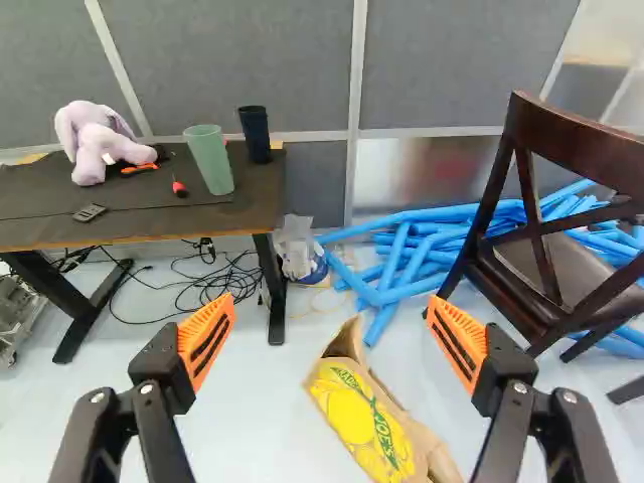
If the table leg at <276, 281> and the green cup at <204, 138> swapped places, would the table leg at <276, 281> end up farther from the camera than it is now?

no

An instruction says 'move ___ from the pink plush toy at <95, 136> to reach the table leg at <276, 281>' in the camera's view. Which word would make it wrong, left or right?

left

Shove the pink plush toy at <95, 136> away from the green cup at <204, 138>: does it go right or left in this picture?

left

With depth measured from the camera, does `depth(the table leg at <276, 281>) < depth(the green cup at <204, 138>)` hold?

no

